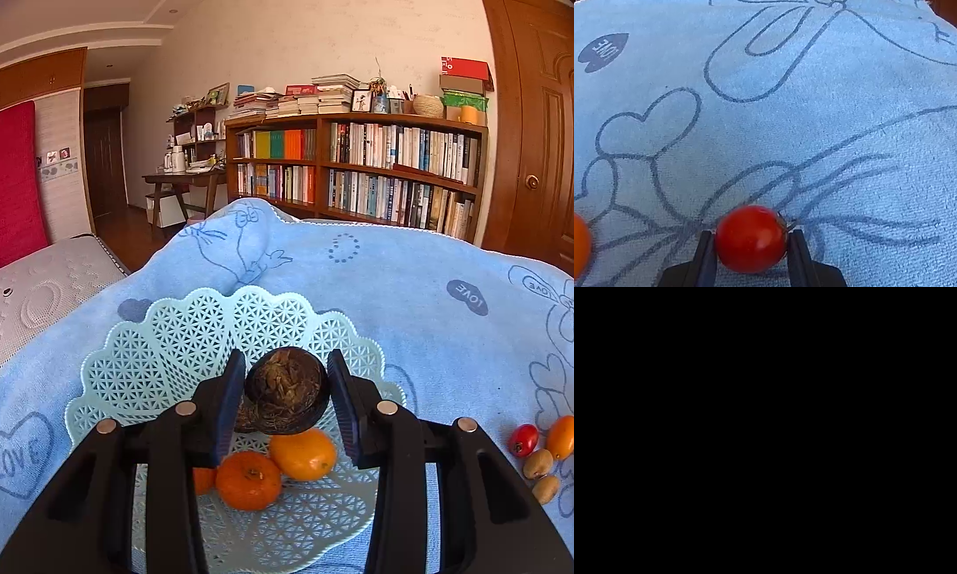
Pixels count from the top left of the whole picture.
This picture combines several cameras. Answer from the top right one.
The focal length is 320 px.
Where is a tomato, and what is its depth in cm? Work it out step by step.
Position in the image: (751, 240)
Edge pixels: (714, 240), (786, 240)
Size in pixels = 786 - 714 = 72 px
Physical size ≈ 2.6 cm
Distance = focal length · physical size / size in pixels = 320 · 2.6 / 72 = 11.6 cm
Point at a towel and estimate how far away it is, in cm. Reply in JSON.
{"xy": [859, 108], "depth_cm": 19.0}
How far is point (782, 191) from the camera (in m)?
0.158
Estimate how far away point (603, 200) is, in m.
0.167
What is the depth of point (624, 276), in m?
0.134
